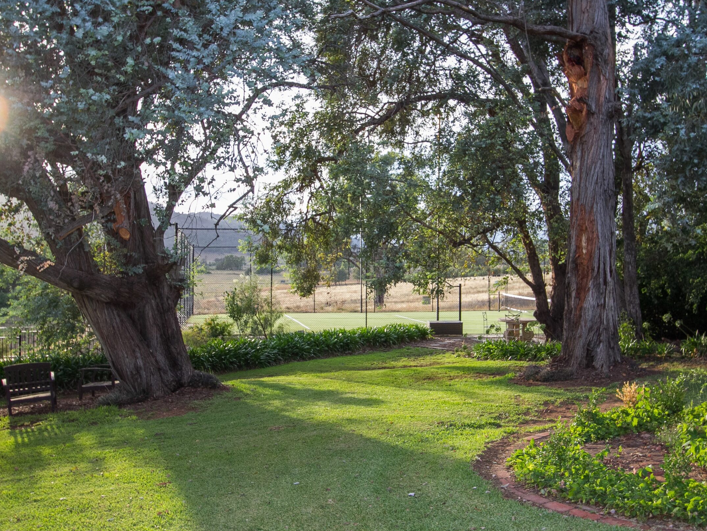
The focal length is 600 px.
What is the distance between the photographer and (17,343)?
14.5 metres

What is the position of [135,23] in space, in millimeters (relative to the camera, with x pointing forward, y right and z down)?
(7612, -2780, -3082)

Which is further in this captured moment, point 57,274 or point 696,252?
point 696,252

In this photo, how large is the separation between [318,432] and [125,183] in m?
4.11

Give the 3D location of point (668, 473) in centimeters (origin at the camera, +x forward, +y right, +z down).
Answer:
(452, 237, 156)

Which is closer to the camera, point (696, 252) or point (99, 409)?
point (99, 409)

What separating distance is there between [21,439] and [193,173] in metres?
4.15

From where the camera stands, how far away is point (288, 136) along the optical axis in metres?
12.9

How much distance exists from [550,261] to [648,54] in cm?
556

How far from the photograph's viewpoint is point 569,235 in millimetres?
11083

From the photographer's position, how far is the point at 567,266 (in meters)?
11.3

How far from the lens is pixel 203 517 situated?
15.0 ft

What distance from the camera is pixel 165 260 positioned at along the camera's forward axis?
31.9 ft

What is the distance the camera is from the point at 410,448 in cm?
617

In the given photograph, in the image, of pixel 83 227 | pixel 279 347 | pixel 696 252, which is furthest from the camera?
pixel 279 347

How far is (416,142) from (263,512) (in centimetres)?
1033

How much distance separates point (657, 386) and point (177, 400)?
23.4 feet

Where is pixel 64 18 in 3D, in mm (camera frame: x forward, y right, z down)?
(7014, -3396, -2898)

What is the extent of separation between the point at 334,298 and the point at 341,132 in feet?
89.3

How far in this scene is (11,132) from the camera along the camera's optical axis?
7.38m

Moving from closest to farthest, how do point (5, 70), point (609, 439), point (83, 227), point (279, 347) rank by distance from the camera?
point (609, 439) → point (5, 70) → point (83, 227) → point (279, 347)

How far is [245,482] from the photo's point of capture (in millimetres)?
5391

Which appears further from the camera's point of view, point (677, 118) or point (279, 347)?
point (279, 347)
